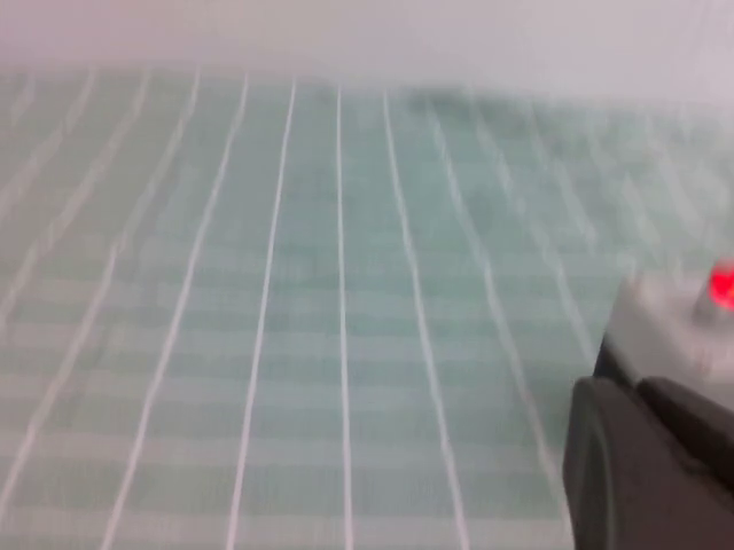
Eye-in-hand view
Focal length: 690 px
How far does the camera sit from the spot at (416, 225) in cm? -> 52
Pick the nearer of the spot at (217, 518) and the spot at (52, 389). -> spot at (217, 518)
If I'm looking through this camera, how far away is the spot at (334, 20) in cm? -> 70
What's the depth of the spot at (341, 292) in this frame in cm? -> 44
